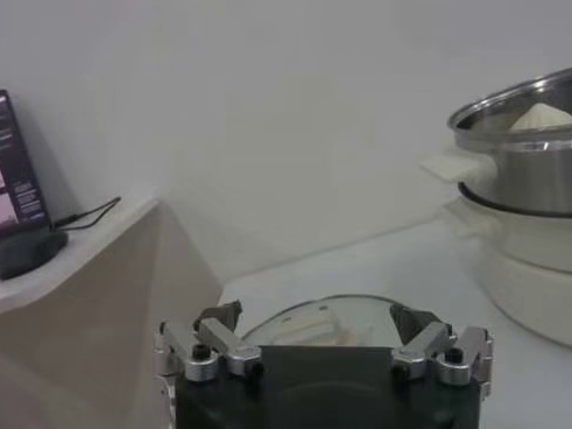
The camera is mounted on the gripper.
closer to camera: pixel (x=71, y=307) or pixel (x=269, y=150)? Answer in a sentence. Of pixel (x=71, y=307) and pixel (x=269, y=150), the lower depth value goes to pixel (x=269, y=150).
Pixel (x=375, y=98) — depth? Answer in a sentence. The z-distance from the camera to pixel (x=375, y=98) is 25.4 inches.
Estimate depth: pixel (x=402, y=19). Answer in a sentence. The estimated depth of pixel (x=402, y=19) from the camera is 23.8 inches.
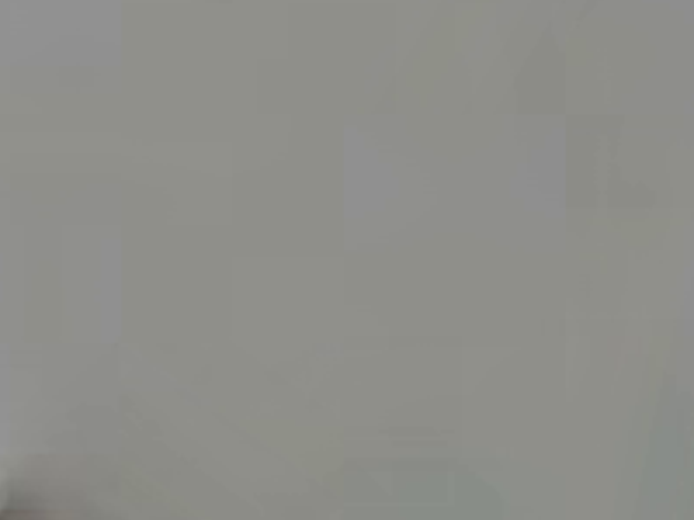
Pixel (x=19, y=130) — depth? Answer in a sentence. The z-distance from the camera to pixel (x=19, y=130) is 27.7 inches.
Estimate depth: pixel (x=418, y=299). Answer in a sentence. The estimated depth of pixel (x=418, y=299) from the camera is 27.3 inches.
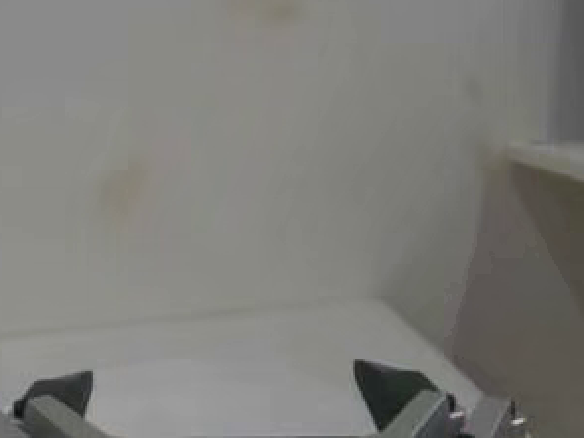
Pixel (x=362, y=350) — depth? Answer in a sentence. The z-distance from the camera to pixel (x=362, y=350) is 24.4 inches.
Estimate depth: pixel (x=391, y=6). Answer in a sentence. The estimated depth of pixel (x=391, y=6) from the camera is 27.3 inches.
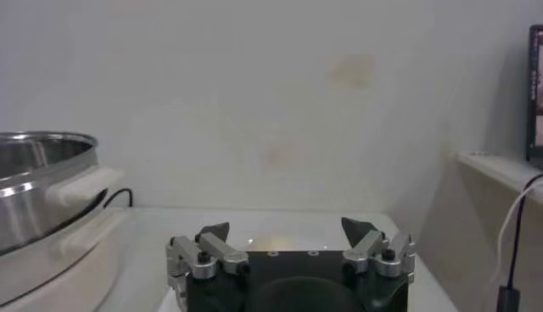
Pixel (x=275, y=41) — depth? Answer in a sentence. The z-distance from the camera to pixel (x=275, y=41) is 22.6 inches.
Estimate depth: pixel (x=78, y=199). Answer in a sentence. The estimated depth of pixel (x=78, y=199) from the camera is 12.8 inches.
